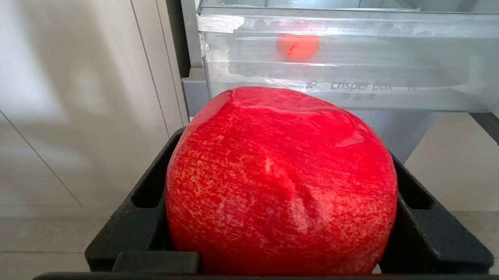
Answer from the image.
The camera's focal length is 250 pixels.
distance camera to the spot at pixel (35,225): 110.7 centimeters
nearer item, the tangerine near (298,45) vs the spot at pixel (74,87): The tangerine near (298,45)
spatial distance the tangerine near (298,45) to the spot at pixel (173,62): 37.8 centimeters
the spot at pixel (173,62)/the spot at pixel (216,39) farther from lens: The spot at pixel (173,62)
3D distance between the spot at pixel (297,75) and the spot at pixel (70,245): 120.7 centimeters
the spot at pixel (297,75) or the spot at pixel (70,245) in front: The spot at pixel (297,75)
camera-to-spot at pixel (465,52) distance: 33.2 centimeters
